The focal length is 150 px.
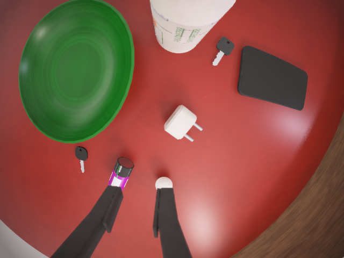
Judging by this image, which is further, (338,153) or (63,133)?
(338,153)

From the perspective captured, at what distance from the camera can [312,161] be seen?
24.8 cm

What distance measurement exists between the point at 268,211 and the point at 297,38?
0.391m

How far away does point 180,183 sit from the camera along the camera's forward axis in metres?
0.233

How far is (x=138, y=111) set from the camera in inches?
7.66

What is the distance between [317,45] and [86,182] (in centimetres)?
53.4

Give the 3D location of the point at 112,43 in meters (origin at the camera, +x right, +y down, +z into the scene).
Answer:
(-0.073, -0.107, 0.154)

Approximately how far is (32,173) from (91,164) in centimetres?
18.3

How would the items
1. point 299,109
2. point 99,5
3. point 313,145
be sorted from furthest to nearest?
point 313,145 > point 299,109 > point 99,5

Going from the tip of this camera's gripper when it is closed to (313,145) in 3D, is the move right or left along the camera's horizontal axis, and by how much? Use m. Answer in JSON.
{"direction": "right", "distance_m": 0.351}

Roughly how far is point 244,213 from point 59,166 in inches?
15.52

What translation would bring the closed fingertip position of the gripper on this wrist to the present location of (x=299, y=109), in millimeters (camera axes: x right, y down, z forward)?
(248, -75, 111)

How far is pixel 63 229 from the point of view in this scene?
0.275 meters

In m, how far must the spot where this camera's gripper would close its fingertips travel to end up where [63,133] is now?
0.153

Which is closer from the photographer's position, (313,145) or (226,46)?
(226,46)

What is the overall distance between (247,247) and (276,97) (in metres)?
0.586

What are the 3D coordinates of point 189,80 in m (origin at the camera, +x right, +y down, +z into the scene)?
(0.022, -0.064, 0.186)

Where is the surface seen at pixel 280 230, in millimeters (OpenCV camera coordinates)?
(382, 357, 341)

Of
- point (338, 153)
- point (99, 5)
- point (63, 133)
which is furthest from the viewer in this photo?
point (338, 153)

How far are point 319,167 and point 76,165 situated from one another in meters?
0.679

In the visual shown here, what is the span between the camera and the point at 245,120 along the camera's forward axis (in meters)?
0.207

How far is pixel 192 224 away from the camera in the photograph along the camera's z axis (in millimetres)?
269

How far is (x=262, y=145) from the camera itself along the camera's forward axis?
0.221 m

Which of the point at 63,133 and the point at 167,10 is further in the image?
the point at 63,133

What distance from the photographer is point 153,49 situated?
0.563 feet

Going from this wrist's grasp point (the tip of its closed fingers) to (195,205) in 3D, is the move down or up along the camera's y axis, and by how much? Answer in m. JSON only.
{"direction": "down", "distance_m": 0.101}

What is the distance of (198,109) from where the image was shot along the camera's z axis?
19.8 centimetres
